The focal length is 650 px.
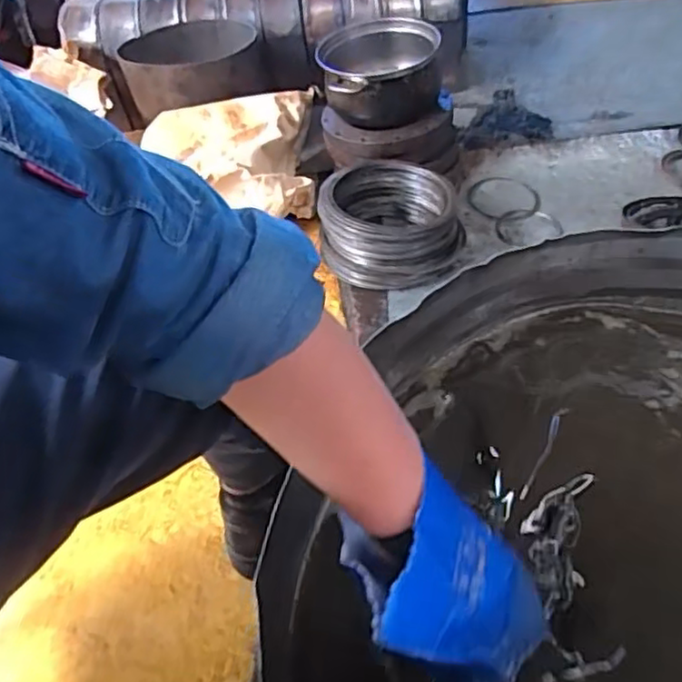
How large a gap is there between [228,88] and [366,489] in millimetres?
1108

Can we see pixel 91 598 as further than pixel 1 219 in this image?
Yes

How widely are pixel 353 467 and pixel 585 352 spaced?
31.4 centimetres

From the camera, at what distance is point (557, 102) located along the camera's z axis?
1.53 metres

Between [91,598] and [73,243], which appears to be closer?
[73,243]

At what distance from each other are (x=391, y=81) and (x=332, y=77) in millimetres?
105

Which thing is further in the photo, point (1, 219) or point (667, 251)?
point (667, 251)

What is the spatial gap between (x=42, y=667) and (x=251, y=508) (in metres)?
0.28

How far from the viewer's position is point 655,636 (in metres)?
0.45

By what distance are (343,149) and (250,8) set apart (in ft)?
2.17

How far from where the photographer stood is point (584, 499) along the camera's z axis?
1.703ft

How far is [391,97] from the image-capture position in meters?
1.10

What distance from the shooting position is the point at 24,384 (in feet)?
1.52

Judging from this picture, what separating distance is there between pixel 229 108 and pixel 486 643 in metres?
1.08

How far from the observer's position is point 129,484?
0.54 metres

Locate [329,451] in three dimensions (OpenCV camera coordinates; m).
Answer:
(-0.005, 0.057, 0.374)

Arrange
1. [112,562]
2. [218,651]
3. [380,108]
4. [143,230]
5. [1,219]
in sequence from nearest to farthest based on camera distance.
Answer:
[1,219] < [143,230] < [218,651] < [112,562] < [380,108]

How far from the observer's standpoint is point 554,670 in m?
0.44

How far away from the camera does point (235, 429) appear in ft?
1.73

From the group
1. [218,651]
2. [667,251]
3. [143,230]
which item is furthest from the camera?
[218,651]

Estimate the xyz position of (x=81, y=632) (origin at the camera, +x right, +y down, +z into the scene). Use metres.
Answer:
(-0.286, 0.315, 0.825)

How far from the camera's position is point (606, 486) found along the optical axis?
0.52m

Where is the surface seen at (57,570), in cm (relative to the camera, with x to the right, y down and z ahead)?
(-33.3, 26.2, 86.6)
